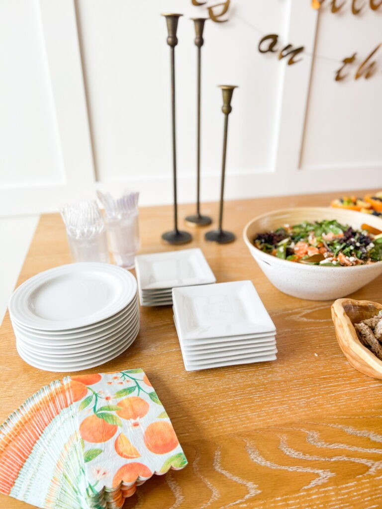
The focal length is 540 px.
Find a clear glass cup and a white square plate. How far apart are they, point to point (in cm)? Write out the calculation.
Clear glass cup: pixel (85, 232), depth ≈ 90.2 cm
White square plate: pixel (220, 310), depth ≈ 78.3 cm
Gap in the image plane ≈ 25.0 cm
Depth gap = 90.2 − 78.3 = 11.9 cm
Distance = √(gap in the image plane² + depth gap²) = √(25.0² + 11.9²) = 27.7 cm
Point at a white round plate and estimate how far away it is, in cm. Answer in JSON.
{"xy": [72, 296], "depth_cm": 79.2}
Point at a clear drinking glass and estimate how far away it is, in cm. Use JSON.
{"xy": [122, 226], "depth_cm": 95.0}
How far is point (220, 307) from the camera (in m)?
0.789
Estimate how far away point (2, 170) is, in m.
1.169
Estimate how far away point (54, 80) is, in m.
1.093
